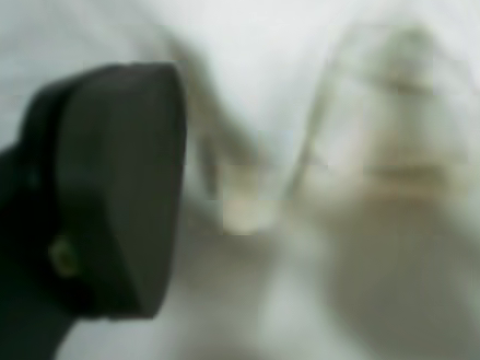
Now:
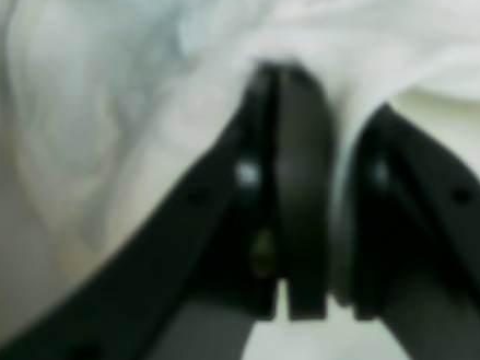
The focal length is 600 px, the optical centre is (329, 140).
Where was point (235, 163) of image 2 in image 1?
on the gripper
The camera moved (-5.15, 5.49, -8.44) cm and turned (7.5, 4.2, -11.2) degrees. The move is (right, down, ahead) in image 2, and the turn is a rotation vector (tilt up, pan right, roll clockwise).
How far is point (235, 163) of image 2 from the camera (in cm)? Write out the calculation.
Same point in image 1: it moves with the camera, so can't triangulate
Estimated depth: about 9.1 cm
